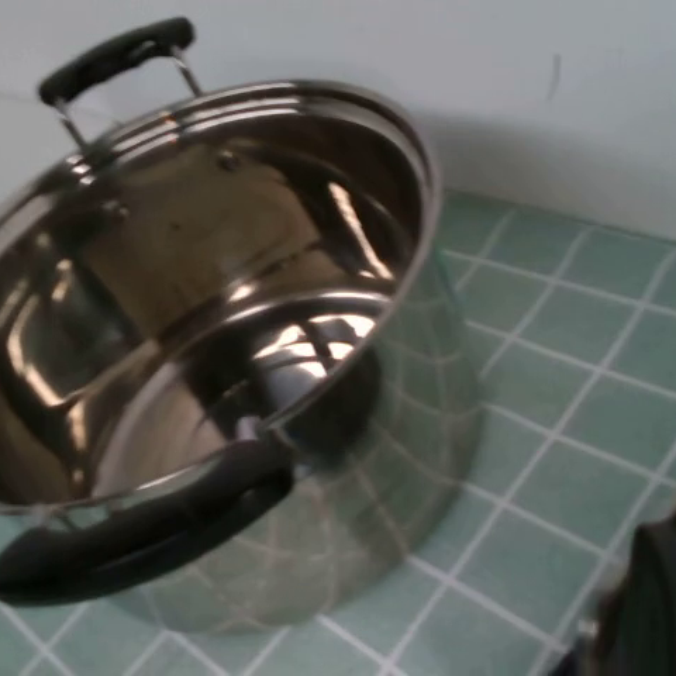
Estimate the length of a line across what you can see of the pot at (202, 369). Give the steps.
Actual size ≈ 23.9 cm
Edges: (204, 95), (204, 628)
Size in pixels = 628 - 95 = 533 px
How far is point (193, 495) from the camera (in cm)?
21.0
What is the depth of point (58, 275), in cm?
40.7
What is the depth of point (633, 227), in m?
0.426
